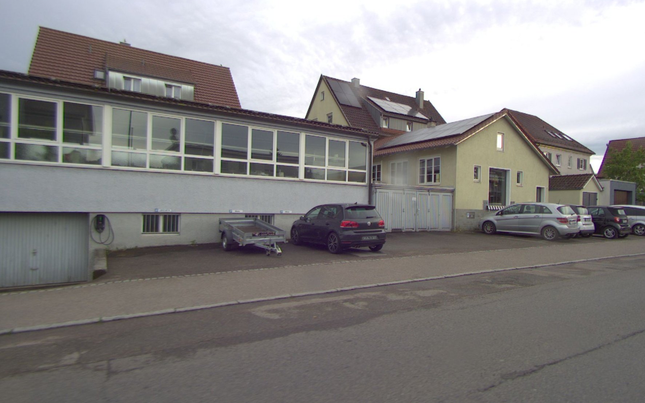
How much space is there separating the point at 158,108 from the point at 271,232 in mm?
5565

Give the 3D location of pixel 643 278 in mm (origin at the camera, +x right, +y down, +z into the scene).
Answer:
(7111, 1635, 7940)

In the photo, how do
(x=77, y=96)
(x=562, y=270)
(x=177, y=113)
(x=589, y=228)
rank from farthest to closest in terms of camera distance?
(x=589, y=228) → (x=177, y=113) → (x=77, y=96) → (x=562, y=270)

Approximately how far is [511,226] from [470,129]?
530 centimetres

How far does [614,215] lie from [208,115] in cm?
1913

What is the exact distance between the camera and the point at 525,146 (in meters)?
21.9

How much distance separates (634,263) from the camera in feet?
32.8

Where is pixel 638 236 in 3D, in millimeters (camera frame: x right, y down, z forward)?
(15293, 1629, 17341)

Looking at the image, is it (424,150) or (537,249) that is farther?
(424,150)

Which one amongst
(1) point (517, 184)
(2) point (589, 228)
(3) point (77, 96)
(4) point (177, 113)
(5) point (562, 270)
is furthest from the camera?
(1) point (517, 184)

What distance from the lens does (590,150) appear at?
4126 cm

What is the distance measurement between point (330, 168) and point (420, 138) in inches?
283

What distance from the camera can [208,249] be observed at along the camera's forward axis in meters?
11.3

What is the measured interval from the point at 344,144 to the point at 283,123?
3059mm

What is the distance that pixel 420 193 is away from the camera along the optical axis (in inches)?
696

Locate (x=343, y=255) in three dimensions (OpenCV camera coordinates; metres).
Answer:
(0.58, 1.45, 9.97)

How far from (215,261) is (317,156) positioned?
9507 millimetres

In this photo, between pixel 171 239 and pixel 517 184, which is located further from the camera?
pixel 517 184

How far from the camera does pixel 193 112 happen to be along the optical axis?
12.4 m

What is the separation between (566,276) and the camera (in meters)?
7.95

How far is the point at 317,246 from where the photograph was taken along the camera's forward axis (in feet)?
39.2

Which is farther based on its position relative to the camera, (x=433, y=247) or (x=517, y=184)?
(x=517, y=184)

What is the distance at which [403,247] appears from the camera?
11.8m
